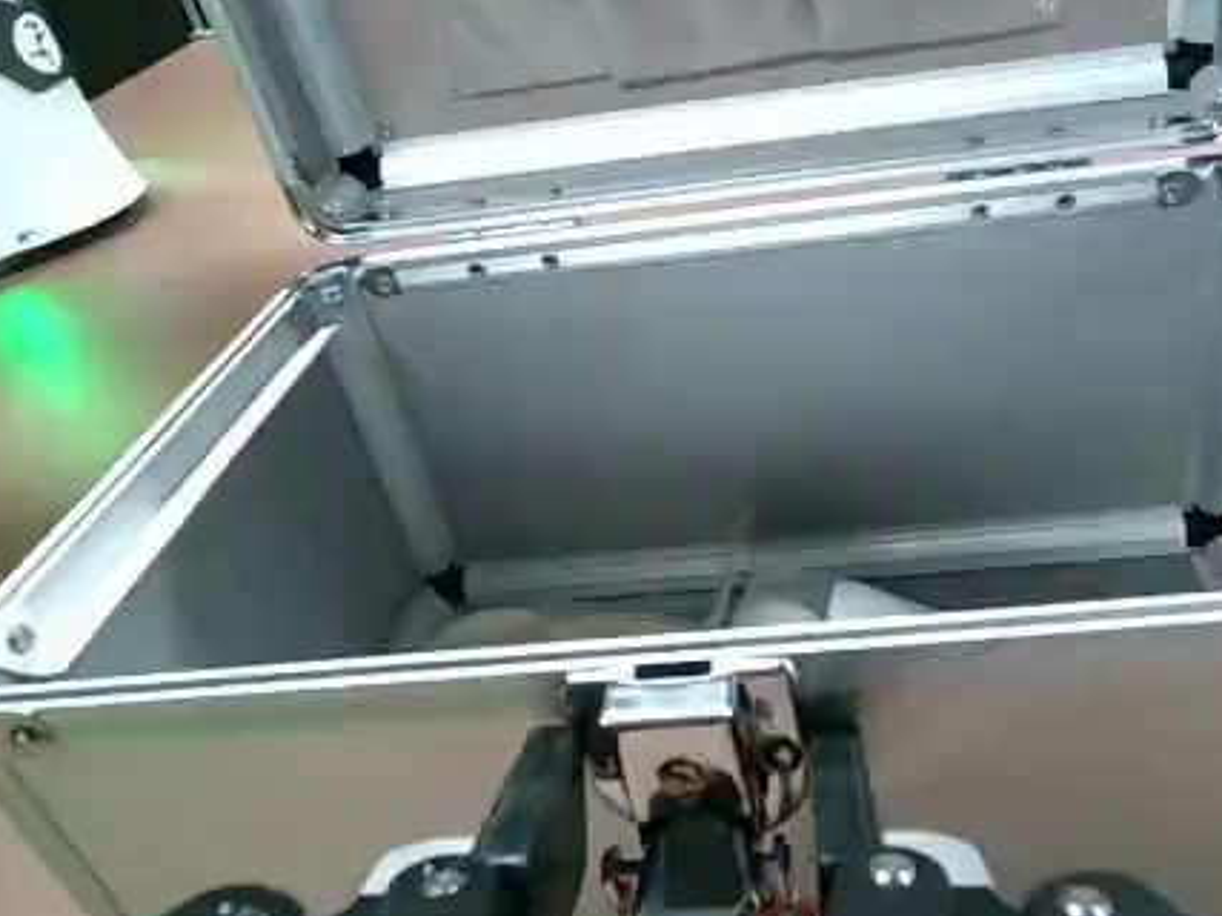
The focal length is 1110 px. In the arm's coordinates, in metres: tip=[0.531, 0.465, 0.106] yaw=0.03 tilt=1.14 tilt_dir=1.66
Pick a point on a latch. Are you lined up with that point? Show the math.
Latch: pixel (699, 863)
Where the gripper would land if lowered vertically: (698, 779)
Offset right in the image ≈ 0.001 m
Offset up in the image ≈ -0.013 m
Image right, in the arm's axes = (cos(yaw), sin(yaw)) = (cos(0.03), sin(0.03)) = (1.000, 0.030)
Image up, in the arm's axes = (-sin(yaw), cos(yaw)) = (-0.030, 1.000)
Move = offset right × image right + offset up × image up = 0.001 × (1.000, 0.030) + (-0.013) × (-0.030, 1.000) = (0.001, -0.013) m
Target = tip + move = (0.531, 0.465) + (0.001, -0.013) = (0.532, 0.452) m
Distance to move = √(0.001² + (-0.013)²) = 0.013 m
Lined up (within 0.02 m)? 0.013 < 0.02, so yes
